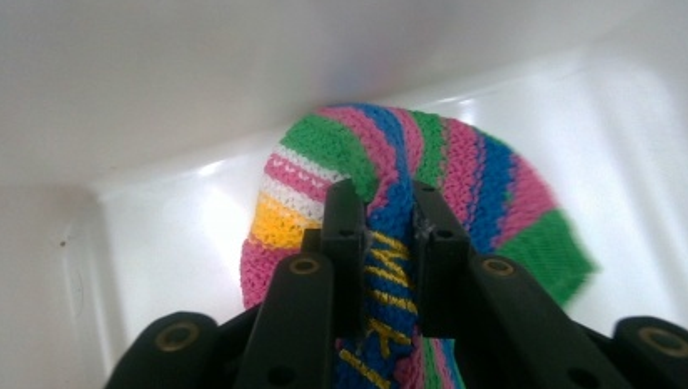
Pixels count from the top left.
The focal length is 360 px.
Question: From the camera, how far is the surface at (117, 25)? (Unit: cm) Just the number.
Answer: 7.8

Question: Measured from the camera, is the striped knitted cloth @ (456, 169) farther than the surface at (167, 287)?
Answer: no

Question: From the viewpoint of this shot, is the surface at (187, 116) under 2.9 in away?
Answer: no

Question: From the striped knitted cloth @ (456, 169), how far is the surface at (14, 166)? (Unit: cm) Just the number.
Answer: 14.1

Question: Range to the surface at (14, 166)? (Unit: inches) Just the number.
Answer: 4.4

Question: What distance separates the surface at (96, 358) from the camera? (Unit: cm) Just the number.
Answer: 13.9

